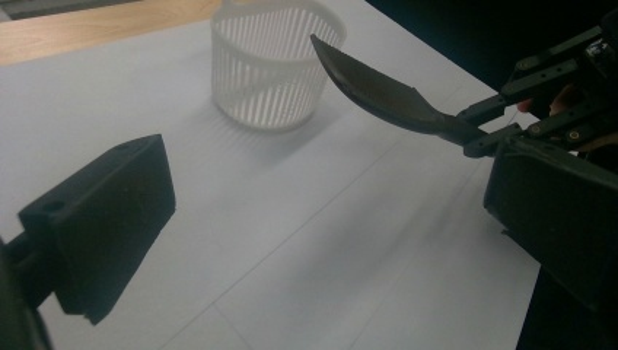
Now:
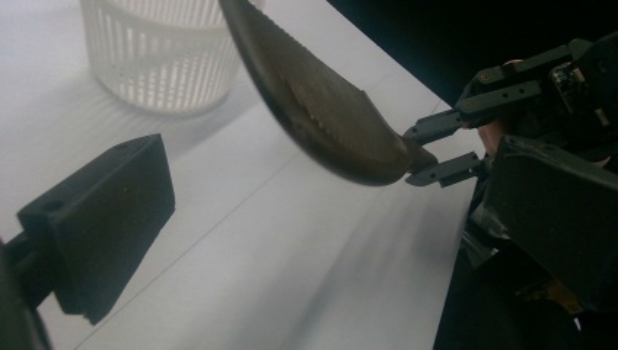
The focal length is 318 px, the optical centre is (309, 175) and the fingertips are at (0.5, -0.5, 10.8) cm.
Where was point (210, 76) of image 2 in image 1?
[299, 98]
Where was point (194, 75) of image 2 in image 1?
[286, 97]
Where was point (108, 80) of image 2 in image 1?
[224, 105]
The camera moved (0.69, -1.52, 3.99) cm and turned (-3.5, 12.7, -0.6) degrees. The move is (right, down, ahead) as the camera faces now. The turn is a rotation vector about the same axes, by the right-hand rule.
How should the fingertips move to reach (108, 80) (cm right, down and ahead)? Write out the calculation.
Same point in image 1: (224, 105)
Lens distortion: small, but the parallax is too slight for a reliable depth
Estimated depth: about 24.8 cm
Right of the camera: about -15.8 cm
Down from the camera: about -7.5 cm
From the fingertips = (right, down, depth) - fingertips = (-15.8, -7.5, 24.8) - (0.5, -0.5, 10.8) = (-16.3, -7.0, 14.0) cm
Would closing now pinch that exact spot? no
